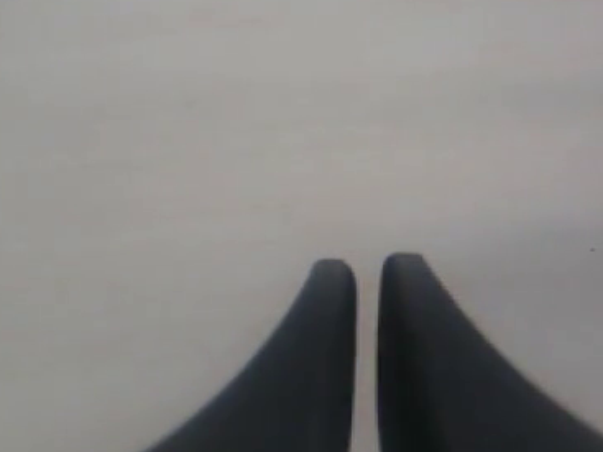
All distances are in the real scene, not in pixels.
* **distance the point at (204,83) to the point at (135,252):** 15 cm
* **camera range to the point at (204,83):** 50 cm
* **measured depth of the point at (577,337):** 32 cm
